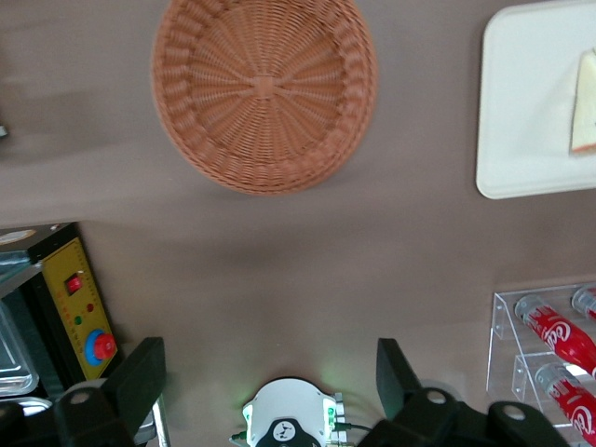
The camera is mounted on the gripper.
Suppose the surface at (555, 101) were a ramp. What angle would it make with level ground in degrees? Approx. 0 deg
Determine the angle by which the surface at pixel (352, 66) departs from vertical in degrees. Approx. 28 deg
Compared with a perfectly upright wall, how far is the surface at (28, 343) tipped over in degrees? Approx. 88 deg
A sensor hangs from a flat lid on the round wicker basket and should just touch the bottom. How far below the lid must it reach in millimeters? Approx. 44 mm
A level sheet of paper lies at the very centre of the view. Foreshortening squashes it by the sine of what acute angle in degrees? Approx. 70 deg
